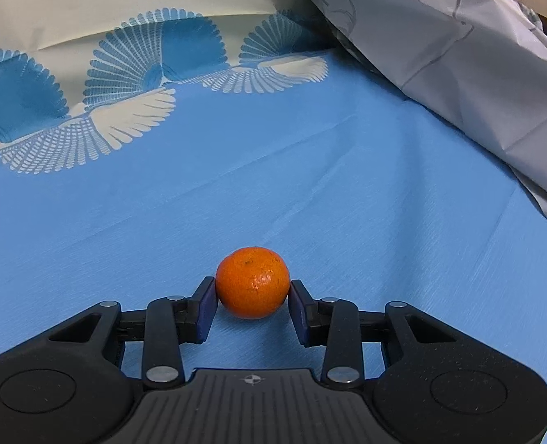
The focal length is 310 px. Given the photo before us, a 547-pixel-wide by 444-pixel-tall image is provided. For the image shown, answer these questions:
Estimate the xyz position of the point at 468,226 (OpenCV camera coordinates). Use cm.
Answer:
(16.5, 0.5, 22.3)

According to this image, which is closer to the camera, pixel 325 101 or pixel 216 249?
pixel 216 249

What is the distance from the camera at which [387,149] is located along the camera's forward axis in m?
0.306

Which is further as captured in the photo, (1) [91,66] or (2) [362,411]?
(1) [91,66]

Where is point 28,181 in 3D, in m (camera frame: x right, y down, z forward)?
(-0.264, -0.042, 0.253)

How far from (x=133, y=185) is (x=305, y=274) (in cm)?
16.9

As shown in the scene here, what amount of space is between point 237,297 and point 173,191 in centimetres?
15.1

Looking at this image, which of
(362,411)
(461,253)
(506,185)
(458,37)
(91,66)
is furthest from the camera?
(91,66)

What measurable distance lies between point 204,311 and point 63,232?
0.584ft

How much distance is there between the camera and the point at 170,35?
415mm

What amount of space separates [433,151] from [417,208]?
11.7 centimetres

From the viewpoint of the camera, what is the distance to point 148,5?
367 millimetres

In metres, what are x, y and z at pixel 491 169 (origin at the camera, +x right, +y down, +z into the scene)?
(0.263, -0.060, 0.297)

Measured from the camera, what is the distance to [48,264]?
183mm

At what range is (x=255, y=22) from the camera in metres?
0.492

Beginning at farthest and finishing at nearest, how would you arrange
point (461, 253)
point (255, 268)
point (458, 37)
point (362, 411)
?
point (458, 37) > point (461, 253) > point (255, 268) > point (362, 411)

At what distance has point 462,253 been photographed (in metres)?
0.200

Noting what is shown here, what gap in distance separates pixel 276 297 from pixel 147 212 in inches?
5.72

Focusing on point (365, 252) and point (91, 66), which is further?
point (91, 66)

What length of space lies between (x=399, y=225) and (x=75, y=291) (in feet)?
0.776

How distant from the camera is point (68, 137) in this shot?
316 mm

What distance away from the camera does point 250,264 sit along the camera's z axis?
0.132 meters

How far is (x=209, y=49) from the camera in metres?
0.476
